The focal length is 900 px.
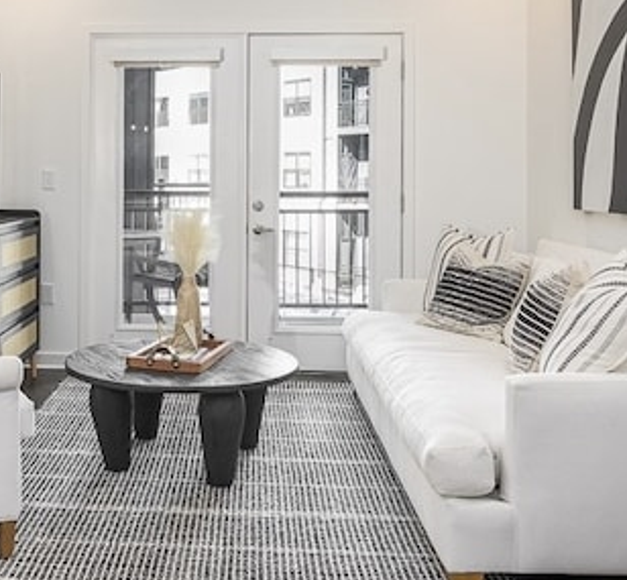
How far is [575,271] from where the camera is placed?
3.36 metres

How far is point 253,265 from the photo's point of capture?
512 centimetres

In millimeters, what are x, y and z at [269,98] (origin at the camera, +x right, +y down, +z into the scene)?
(-247, -1082, 4991)

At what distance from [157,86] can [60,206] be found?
882 mm

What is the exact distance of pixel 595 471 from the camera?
8.09 ft

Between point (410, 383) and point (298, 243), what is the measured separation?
82.8 inches

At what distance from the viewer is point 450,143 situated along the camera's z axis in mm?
4990

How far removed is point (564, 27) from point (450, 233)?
3.75ft

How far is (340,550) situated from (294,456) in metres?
0.87

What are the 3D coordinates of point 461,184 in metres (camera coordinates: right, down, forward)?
(0.82, -0.60, 5.02)

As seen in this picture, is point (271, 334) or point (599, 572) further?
point (271, 334)

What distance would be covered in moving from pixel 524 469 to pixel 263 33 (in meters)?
3.22

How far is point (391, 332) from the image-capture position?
13.0 feet

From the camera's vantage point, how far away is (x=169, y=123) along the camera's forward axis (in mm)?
5037

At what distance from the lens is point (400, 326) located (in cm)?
409

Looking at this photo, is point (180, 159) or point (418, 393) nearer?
point (418, 393)

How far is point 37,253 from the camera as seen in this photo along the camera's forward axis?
195 inches

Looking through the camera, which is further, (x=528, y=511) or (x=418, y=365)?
(x=418, y=365)

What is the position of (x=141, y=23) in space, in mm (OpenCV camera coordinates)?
(-971, -1502, 4904)

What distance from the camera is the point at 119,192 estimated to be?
5098 millimetres

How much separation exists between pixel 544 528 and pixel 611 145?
5.88 ft

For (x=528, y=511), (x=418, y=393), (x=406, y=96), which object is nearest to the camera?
(x=528, y=511)

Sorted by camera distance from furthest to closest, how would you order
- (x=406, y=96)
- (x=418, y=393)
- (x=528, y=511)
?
(x=406, y=96)
(x=418, y=393)
(x=528, y=511)
